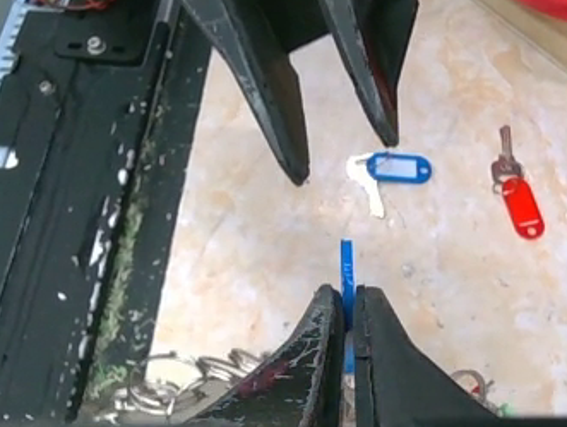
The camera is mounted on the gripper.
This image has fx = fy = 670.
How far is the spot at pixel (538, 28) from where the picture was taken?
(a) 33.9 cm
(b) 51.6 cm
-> (b)
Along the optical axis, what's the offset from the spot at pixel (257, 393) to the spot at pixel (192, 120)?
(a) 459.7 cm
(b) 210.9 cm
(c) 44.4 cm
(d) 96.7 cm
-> (c)
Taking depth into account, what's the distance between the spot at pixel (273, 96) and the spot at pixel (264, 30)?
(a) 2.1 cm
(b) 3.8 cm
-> (b)
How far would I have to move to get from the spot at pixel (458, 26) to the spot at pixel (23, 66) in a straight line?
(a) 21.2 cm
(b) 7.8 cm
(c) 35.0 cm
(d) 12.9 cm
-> (c)
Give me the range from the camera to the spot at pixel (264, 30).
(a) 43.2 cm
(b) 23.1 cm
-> (b)
